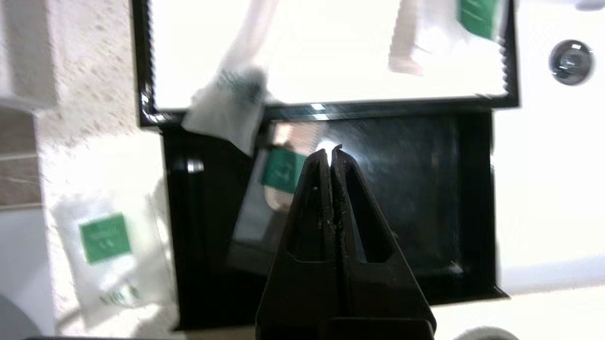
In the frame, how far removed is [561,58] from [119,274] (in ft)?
1.779

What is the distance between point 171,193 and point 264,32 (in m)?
0.108

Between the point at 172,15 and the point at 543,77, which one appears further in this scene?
the point at 543,77

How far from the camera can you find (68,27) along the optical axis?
9.45 inches

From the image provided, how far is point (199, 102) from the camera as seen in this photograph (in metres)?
0.167

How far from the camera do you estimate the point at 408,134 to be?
0.782 ft

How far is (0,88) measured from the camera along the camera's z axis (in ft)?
0.643

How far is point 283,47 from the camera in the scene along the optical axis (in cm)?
17.7

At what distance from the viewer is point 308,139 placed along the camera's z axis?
9.09 inches

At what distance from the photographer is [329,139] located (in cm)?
23.4

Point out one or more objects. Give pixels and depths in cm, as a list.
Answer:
- drawer (414, 192): 23.9 cm

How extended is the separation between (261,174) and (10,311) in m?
0.512

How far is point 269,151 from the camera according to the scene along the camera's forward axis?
23.0 centimetres

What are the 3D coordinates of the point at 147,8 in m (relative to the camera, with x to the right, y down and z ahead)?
(-0.085, -0.089, 0.182)

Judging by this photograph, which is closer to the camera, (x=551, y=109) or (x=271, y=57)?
(x=271, y=57)

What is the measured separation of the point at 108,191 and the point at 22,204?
0.364 m

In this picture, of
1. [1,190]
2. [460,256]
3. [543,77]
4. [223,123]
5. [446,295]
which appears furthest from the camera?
[1,190]

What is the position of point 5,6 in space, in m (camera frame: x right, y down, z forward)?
(-0.182, -0.100, 0.202)
